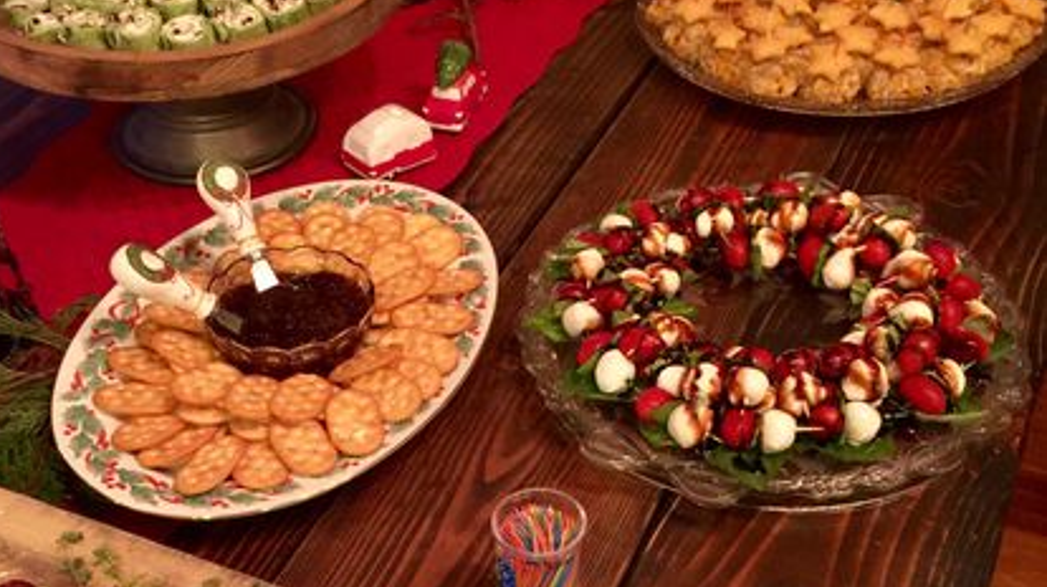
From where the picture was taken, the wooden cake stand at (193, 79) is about 4 ft away.
